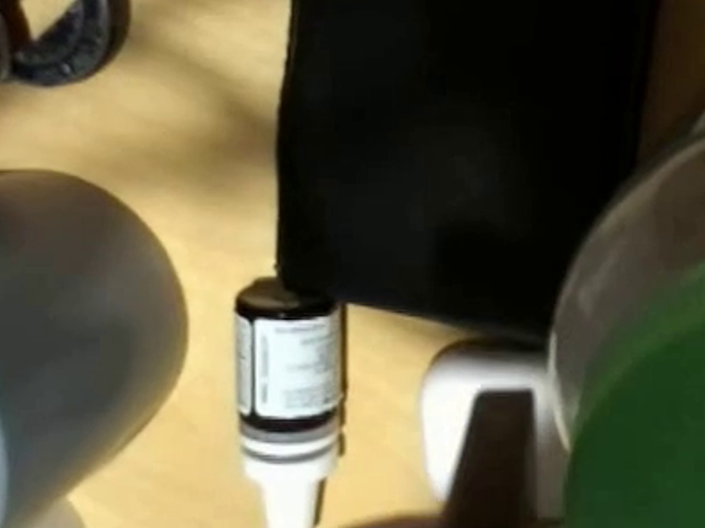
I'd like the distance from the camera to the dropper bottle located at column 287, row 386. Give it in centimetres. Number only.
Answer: 33.4
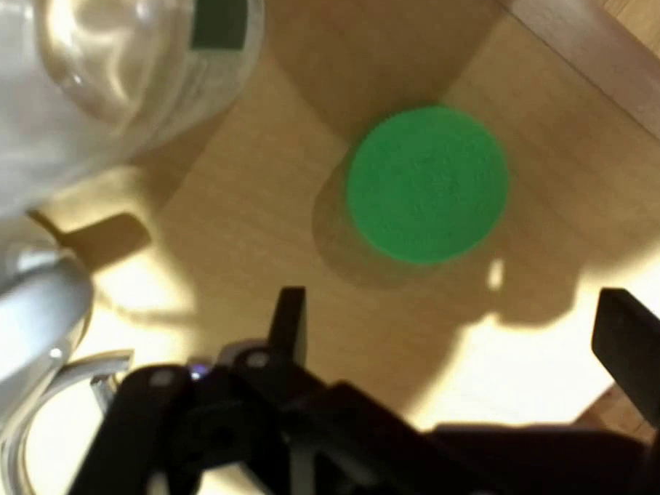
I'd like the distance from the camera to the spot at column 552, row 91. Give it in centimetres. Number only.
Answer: 19.9
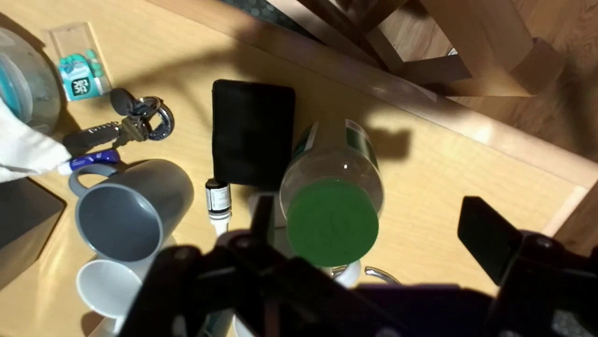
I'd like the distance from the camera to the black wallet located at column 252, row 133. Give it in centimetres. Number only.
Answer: 34.9
